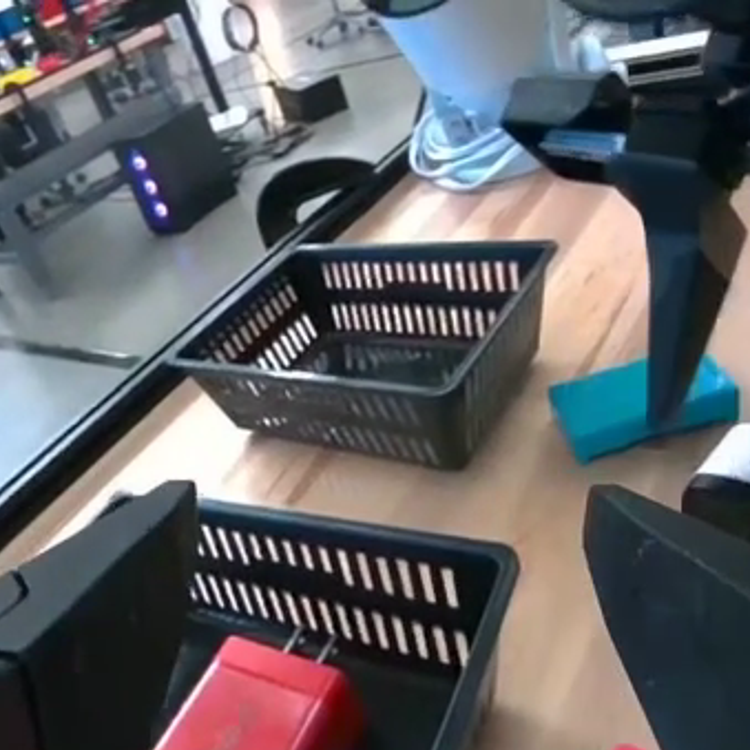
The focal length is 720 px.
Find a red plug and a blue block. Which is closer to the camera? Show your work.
Red plug: at (262, 737), depth ≈ 19.4 cm
Blue block: at (600, 401), depth ≈ 27.9 cm
Comparison: 19.4 < 27.9
Answer: red plug
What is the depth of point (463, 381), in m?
0.260
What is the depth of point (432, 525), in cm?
27.9
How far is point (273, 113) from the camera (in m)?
4.262
